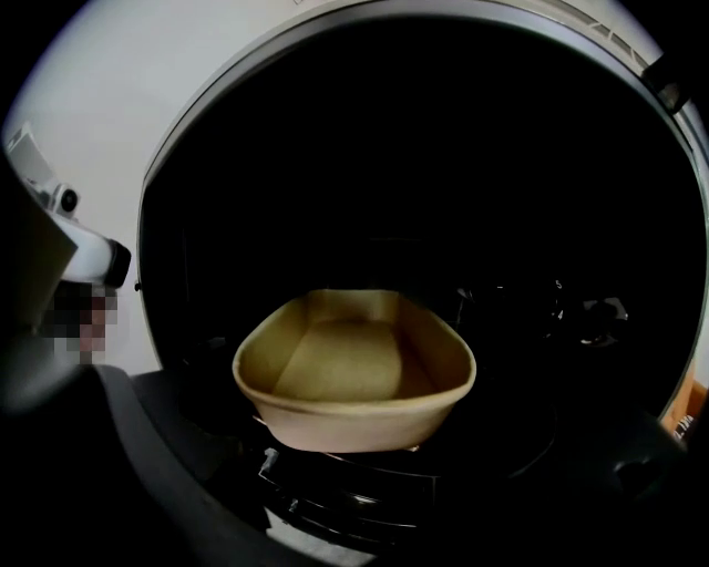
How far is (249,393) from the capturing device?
5.1 centimetres

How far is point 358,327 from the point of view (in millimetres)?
174

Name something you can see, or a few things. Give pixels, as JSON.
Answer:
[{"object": "tan oval container", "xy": [355, 381]}]
